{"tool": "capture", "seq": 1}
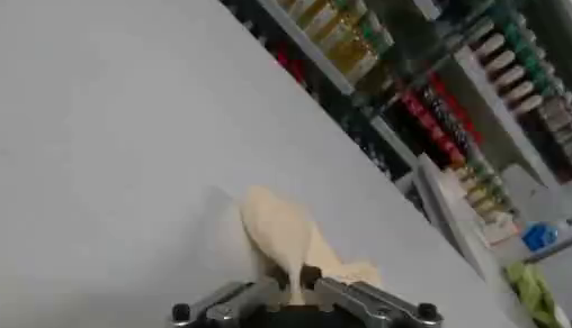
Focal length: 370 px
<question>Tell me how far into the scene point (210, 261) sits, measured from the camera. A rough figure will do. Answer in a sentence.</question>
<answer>Relative to the camera, point (210, 261) sits at a depth of 21 cm.</answer>
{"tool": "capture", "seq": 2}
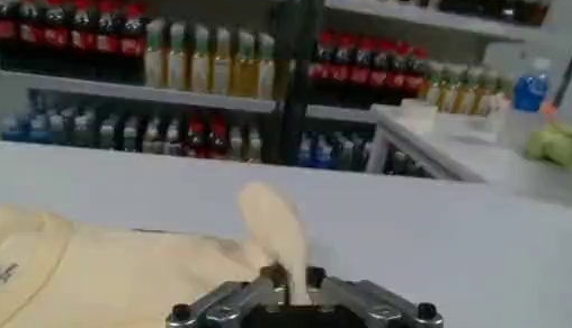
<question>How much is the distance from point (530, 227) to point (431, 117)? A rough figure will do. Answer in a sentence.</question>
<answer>The distance from point (530, 227) to point (431, 117) is 61 cm.</answer>
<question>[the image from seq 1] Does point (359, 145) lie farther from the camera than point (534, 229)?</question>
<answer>Yes</answer>
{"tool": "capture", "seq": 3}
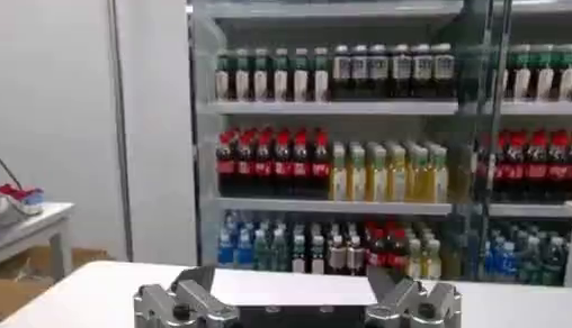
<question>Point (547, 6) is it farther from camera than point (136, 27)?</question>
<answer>No</answer>
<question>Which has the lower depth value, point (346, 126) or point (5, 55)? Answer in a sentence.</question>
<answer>Of the two, point (346, 126) and point (5, 55), the one nearest the camera is point (346, 126).</answer>
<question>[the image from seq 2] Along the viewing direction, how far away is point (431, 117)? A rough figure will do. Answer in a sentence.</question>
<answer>From where the picture was taken, point (431, 117) is about 107 cm away.</answer>
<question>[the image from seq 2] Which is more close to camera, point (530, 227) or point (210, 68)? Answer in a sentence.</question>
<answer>Comparing point (530, 227) and point (210, 68), the smaller distance from the camera belongs to point (530, 227).</answer>
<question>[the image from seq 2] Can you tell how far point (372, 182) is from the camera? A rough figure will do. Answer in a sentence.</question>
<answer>Point (372, 182) is at a depth of 55 cm.</answer>
